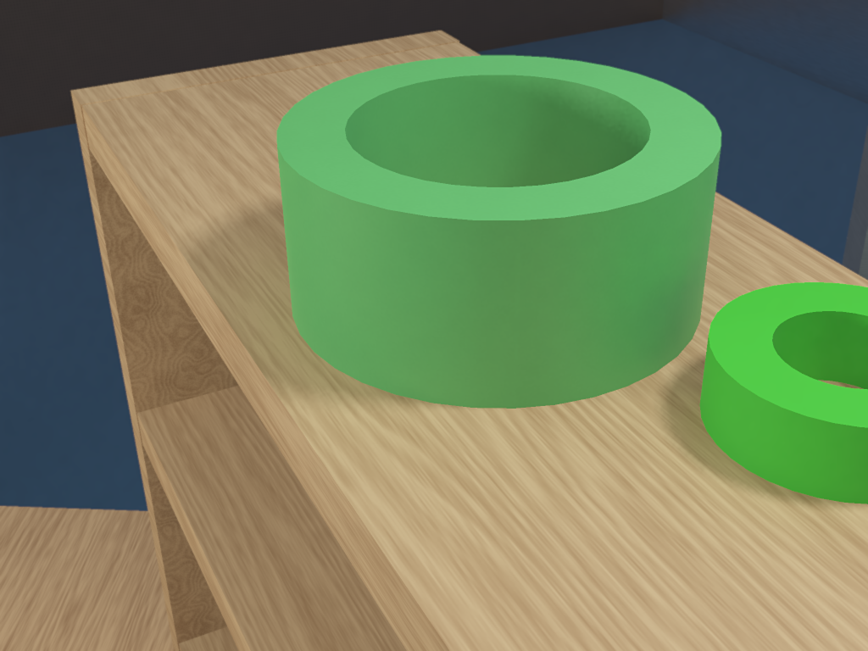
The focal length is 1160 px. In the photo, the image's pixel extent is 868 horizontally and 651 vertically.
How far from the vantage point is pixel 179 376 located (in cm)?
52.1

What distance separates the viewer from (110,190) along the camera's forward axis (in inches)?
18.36

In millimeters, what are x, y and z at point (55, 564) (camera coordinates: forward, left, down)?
(672, 219, 138)

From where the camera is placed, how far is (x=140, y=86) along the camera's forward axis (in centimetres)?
46.2

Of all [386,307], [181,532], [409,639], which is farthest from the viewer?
[181,532]

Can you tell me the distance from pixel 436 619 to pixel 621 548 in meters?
0.041

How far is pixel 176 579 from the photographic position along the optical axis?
0.574 meters

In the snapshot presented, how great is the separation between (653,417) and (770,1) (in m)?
3.563

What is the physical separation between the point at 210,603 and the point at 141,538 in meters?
0.117

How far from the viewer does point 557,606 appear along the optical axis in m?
0.214

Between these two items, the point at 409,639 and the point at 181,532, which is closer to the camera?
the point at 409,639

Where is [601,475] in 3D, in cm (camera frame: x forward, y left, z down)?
(24.7, -3.6, 3.2)

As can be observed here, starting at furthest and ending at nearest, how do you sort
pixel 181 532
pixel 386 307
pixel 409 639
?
pixel 181 532, pixel 386 307, pixel 409 639

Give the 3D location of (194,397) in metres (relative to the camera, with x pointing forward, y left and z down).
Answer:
(0.530, 0.109, 0.033)

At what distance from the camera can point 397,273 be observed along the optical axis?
256mm

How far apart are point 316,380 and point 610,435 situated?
2.82 inches

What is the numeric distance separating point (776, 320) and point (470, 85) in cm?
11.3

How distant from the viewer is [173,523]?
0.557m

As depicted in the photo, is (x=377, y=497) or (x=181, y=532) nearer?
(x=377, y=497)

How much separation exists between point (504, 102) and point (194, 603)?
1.174 feet

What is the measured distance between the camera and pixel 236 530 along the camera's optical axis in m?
0.451

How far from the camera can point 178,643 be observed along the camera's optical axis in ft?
1.948
